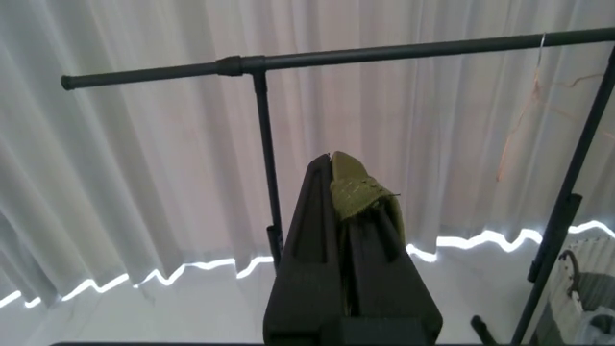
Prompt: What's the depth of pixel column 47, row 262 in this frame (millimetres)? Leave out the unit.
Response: 1480

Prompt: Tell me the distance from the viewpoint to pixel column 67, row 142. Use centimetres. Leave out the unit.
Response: 121.7

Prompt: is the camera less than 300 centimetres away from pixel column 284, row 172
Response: Yep

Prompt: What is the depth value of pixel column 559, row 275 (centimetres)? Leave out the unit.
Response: 91.3

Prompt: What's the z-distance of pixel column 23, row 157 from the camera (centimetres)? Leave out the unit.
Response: 123.8

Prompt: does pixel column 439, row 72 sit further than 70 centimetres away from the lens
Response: Yep

